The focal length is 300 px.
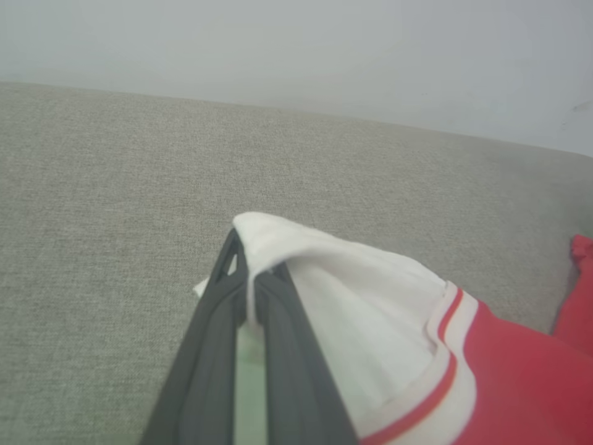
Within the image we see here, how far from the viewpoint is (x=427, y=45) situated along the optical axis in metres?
0.497

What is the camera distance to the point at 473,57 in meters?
0.529

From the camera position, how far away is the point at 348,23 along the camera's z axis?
44.9 centimetres

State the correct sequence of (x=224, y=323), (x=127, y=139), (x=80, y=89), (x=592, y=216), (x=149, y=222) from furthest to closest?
(x=592, y=216) > (x=80, y=89) > (x=127, y=139) > (x=149, y=222) > (x=224, y=323)

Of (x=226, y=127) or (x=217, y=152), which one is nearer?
(x=217, y=152)

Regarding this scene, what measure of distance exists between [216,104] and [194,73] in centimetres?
20.6

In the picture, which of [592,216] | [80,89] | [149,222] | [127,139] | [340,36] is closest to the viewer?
[149,222]

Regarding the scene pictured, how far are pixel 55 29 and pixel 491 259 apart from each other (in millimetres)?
590

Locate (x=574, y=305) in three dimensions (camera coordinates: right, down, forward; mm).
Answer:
(197, 59, 229)

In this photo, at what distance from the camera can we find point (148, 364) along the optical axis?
0.428 ft

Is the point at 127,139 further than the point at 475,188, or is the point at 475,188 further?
the point at 475,188

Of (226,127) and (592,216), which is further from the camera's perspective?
(592,216)

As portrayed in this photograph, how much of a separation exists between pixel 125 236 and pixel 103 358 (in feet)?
0.226

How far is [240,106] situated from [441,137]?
0.242 meters

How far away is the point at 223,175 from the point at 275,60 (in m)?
0.330

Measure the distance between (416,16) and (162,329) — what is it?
544 mm

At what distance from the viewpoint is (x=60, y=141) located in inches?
8.23

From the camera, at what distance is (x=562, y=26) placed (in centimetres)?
51.4

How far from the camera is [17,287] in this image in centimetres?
13.2

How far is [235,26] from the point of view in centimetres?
42.1

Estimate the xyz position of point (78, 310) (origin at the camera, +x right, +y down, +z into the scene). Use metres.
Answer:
(-0.106, 0.043, 0.135)

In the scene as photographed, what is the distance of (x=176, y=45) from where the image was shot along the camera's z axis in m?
0.423

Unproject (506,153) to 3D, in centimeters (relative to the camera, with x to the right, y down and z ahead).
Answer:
(25.7, -8.5, 39.2)
